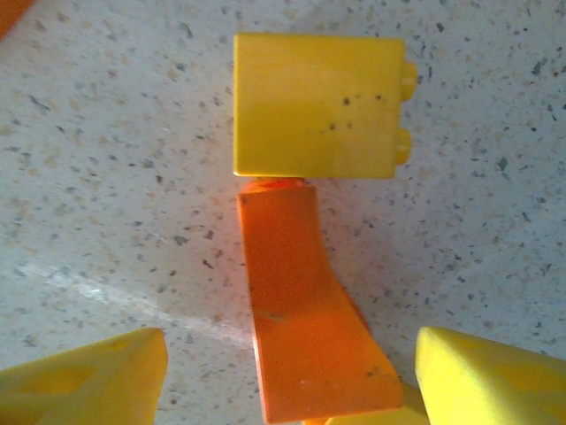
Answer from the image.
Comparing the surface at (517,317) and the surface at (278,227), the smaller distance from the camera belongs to the surface at (278,227).
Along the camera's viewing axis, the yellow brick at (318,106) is 7.9 cm out.
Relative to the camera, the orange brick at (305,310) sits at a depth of 9.9 cm.
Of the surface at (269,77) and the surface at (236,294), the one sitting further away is the surface at (236,294).
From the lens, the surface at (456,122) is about 11.2 cm away.
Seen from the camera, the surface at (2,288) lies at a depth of 11.6 cm.
